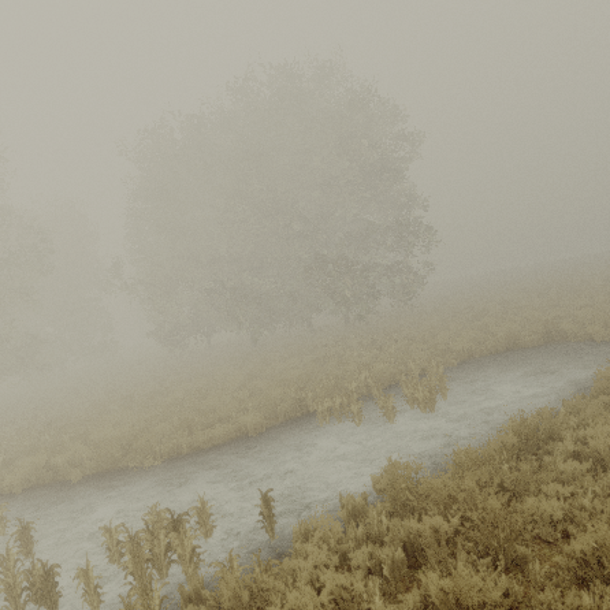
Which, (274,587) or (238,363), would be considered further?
(238,363)

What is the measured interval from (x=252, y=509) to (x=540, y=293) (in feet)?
70.0

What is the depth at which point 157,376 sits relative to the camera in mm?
25977

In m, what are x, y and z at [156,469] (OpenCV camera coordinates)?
(-3.79, 4.16, 11.50)

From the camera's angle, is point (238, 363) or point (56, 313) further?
point (56, 313)

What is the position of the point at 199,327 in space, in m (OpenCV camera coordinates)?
(-6.91, 1.36, 28.65)

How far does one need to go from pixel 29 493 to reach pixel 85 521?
3541 mm

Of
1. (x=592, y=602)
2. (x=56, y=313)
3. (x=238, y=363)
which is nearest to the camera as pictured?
(x=592, y=602)

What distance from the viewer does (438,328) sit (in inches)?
807

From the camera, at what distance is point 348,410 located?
1218 cm

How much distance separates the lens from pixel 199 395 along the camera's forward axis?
1695 centimetres

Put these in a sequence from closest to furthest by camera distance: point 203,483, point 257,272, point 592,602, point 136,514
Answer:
point 592,602, point 136,514, point 203,483, point 257,272

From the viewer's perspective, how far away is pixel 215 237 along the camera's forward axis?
30380mm

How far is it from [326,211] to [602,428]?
23656mm

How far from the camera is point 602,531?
4697mm

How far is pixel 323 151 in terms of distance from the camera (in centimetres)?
2473

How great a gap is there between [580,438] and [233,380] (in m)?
12.8

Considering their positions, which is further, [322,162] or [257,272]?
[257,272]

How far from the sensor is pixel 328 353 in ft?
65.0

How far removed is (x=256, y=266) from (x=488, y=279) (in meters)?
27.0

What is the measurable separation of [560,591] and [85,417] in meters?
16.8

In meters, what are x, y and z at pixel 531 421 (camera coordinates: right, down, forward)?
(4.12, 2.09, 8.16)

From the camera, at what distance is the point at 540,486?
20.6 ft
